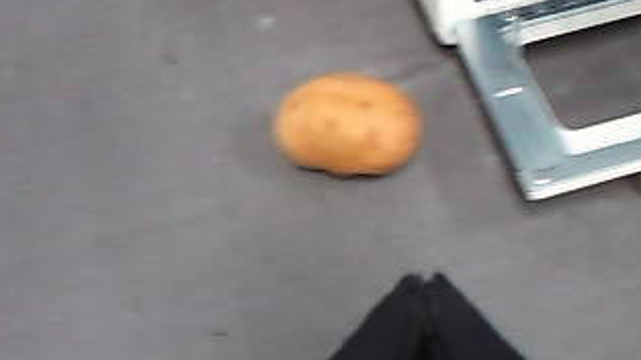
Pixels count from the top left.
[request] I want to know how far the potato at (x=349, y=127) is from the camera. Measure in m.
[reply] 0.568m
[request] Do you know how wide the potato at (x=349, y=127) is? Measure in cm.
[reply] 6.3cm
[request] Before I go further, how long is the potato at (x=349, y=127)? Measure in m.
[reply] 0.096m
